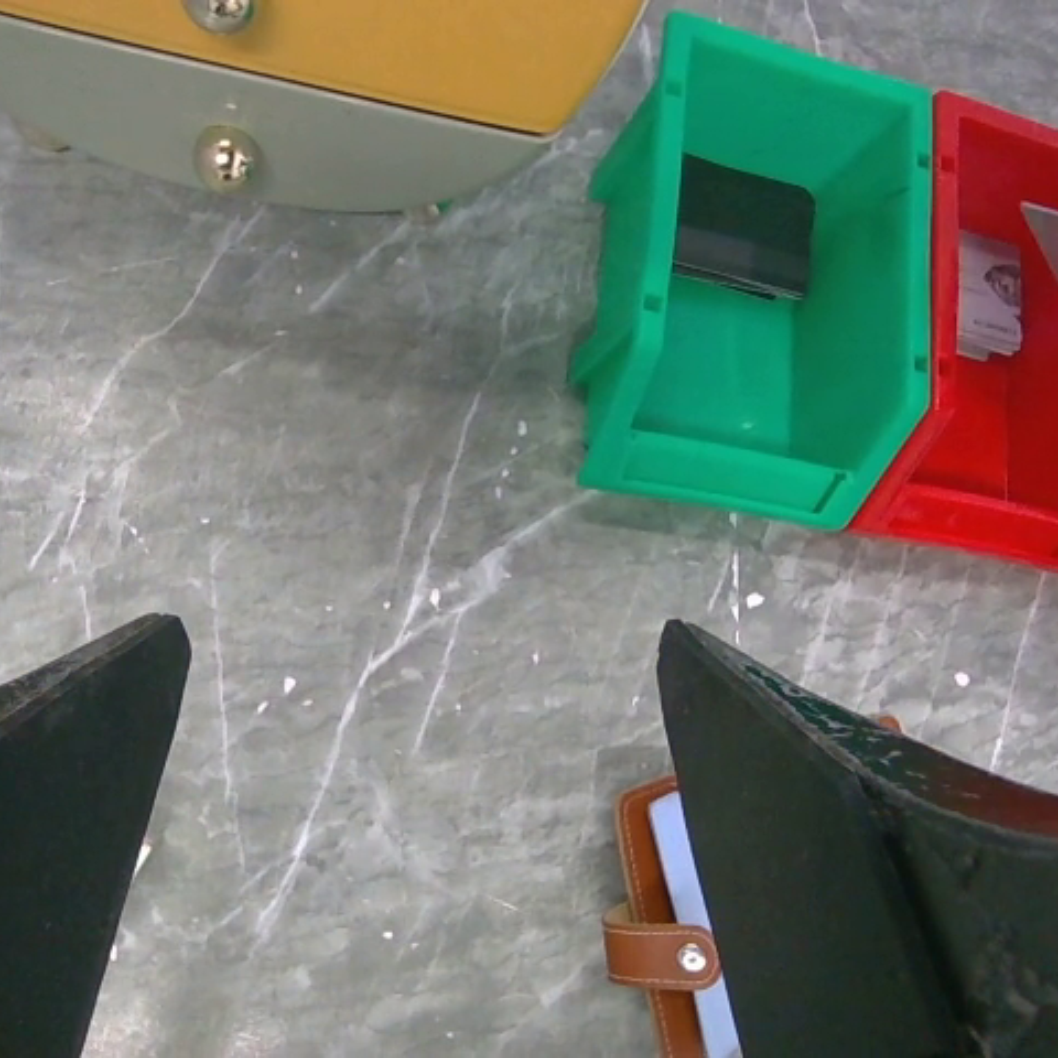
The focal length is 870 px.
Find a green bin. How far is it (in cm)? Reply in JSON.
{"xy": [743, 402], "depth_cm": 39.8}
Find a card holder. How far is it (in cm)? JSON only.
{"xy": [660, 957], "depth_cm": 29.6}
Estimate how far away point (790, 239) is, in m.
0.399
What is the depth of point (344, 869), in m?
0.328
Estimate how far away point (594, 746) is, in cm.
35.7
